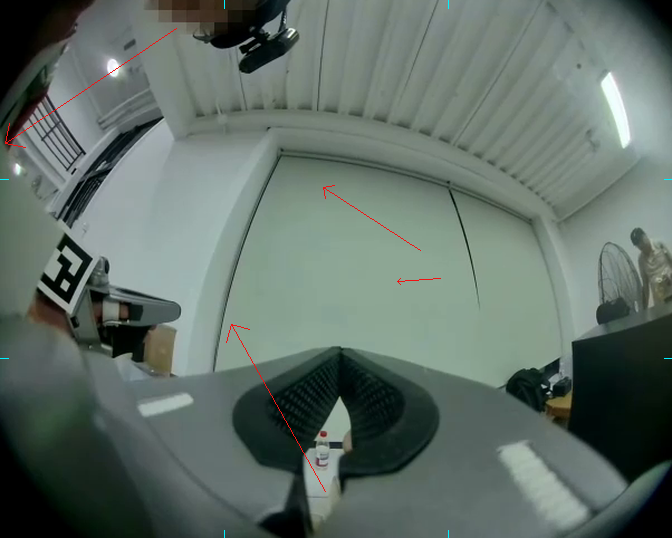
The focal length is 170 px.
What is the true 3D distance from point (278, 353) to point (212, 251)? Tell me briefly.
approx 61.8 cm

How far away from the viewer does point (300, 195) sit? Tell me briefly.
Close to 116.6 cm.

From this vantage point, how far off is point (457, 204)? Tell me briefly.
132.5 cm, roughly.

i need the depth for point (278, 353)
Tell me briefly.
80.0 cm or so.

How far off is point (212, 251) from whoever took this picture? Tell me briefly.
Close to 74.2 cm.

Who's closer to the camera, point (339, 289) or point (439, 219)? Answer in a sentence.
Point (339, 289) is the nearer one.

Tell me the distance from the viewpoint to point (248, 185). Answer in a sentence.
Its depth is about 96.2 cm.

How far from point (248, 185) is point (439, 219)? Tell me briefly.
Straight line: 145.8 cm.

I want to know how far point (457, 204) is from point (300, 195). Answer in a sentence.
It comes to 142.4 cm.

